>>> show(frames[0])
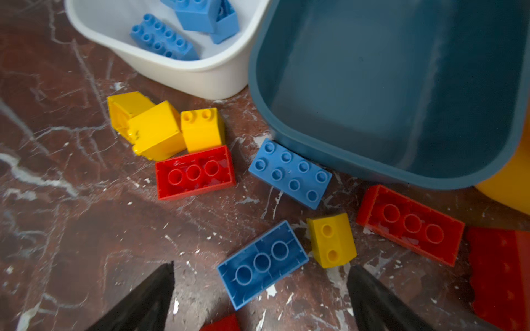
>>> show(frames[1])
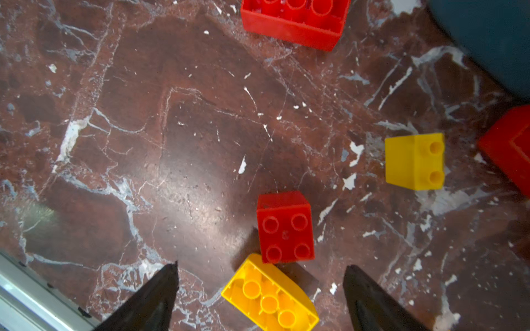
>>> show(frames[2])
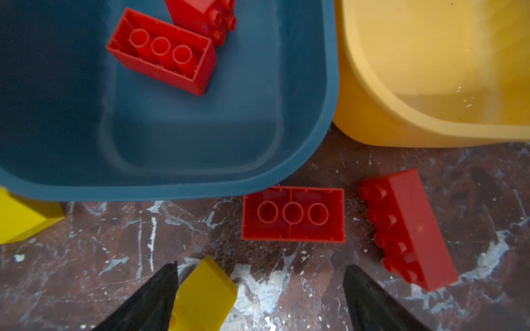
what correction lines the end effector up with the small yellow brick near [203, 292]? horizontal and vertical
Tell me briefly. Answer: Jog 3.3 centimetres to the left and 2.5 centimetres down.
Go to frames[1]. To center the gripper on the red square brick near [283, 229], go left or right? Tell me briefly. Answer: I'd say right.
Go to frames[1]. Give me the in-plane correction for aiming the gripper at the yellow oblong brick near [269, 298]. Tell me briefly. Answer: Correction is 0.7 centimetres to the right and 5.0 centimetres down.
